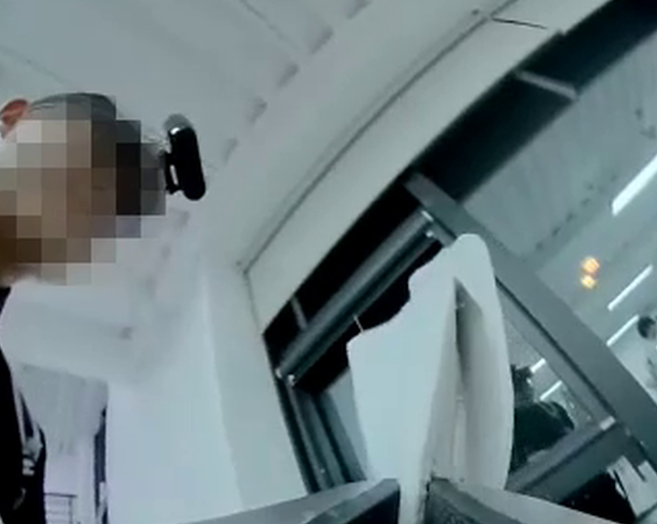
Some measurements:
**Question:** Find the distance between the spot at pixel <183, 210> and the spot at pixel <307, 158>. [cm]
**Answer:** 78.5 cm

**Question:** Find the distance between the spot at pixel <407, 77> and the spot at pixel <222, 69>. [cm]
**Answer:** 83.7 cm

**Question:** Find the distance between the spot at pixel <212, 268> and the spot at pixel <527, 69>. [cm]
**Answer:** 182.6 cm

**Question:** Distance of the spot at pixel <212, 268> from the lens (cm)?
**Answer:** 156.8 cm

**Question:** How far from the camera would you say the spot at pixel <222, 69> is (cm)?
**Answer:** 142.3 cm

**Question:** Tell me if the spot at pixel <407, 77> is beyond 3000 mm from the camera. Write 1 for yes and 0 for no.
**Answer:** 0

